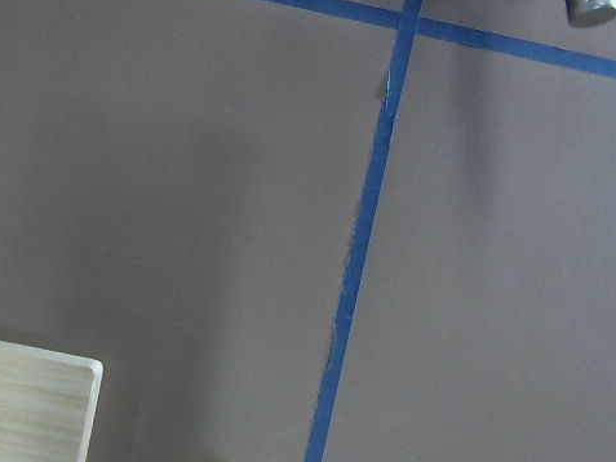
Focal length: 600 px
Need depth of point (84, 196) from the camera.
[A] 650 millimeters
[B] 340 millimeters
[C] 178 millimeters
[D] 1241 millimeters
B
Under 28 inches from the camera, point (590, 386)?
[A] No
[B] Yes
B
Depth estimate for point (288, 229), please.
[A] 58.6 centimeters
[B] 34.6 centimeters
B
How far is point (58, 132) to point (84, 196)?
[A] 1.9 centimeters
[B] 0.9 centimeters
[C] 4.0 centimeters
C
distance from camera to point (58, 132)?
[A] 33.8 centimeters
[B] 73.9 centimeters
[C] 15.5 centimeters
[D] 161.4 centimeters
A
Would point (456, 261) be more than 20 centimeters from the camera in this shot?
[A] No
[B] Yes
B
